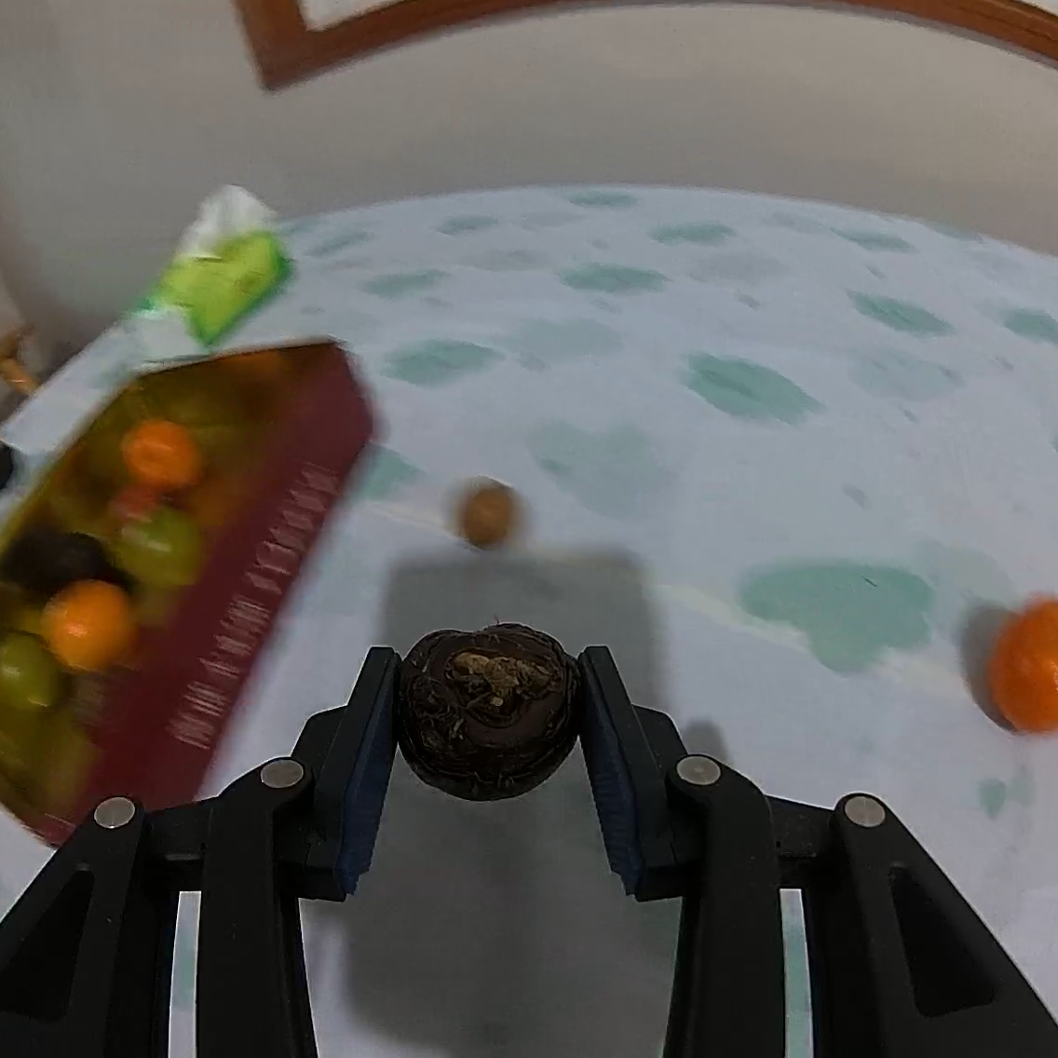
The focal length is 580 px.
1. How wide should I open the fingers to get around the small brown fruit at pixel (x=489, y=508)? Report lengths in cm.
For the small brown fruit at pixel (x=489, y=508), the width is 2.1 centimetres.
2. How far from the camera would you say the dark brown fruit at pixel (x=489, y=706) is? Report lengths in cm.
The range from the camera to the dark brown fruit at pixel (x=489, y=706) is 9.9 centimetres.
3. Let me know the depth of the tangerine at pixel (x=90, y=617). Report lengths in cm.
The distance between the lens and the tangerine at pixel (x=90, y=617) is 19.2 centimetres.
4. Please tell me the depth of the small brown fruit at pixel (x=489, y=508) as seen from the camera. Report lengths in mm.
Relative to the camera, the small brown fruit at pixel (x=489, y=508) sits at a depth of 198 millimetres.
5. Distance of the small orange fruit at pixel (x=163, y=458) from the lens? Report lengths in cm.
Seen from the camera, the small orange fruit at pixel (x=163, y=458) lies at a depth of 26.2 centimetres.
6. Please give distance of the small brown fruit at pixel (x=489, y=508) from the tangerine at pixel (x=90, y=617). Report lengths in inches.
The small brown fruit at pixel (x=489, y=508) and the tangerine at pixel (x=90, y=617) are 6.7 inches apart.
